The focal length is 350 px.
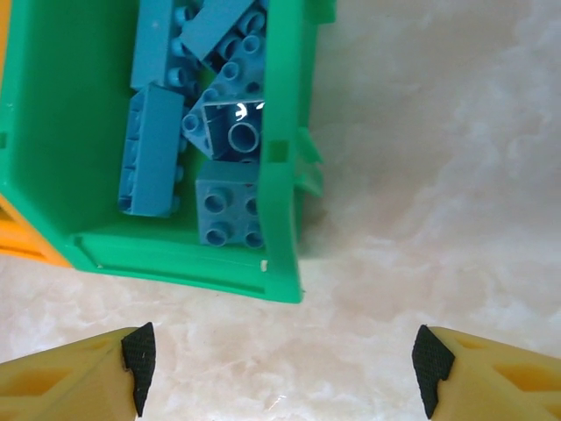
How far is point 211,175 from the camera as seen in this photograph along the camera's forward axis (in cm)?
13.5

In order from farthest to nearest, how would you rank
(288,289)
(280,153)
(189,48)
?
1. (189,48)
2. (288,289)
3. (280,153)

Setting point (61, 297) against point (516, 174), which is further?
point (61, 297)

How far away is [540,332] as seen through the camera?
150 millimetres

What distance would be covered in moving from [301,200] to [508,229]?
0.321 ft

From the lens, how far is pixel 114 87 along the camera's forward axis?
17.8cm

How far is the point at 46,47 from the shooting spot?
14.3 cm

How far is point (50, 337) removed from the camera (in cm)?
22.3

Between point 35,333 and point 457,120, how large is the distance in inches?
11.18

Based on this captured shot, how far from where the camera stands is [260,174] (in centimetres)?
10.7

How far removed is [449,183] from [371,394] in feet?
0.36

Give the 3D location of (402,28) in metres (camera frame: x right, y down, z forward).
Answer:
(0.062, -0.094, 0.173)

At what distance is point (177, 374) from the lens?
0.20 m

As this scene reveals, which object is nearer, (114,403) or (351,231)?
(114,403)

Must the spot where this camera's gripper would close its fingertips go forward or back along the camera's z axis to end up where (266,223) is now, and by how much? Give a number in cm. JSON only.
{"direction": "forward", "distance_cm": 2.0}

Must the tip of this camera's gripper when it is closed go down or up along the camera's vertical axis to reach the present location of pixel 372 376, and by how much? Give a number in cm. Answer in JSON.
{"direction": "down", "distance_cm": 4.4}

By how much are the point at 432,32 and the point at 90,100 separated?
0.17 metres

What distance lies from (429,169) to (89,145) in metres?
0.17

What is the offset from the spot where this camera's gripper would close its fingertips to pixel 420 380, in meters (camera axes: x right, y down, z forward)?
(0.036, 0.008, -0.003)

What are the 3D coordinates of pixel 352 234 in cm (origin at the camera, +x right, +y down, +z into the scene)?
(3.6, 1.0, 17.4)

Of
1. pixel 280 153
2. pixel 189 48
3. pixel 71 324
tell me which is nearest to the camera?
pixel 280 153

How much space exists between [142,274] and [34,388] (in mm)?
98

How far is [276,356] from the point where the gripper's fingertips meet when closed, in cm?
9.7

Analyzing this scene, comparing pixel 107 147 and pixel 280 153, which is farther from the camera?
pixel 107 147

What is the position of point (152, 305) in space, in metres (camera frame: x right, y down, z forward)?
(-0.076, 0.054, 0.204)

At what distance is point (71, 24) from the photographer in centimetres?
15.2

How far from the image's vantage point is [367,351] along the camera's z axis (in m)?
0.17
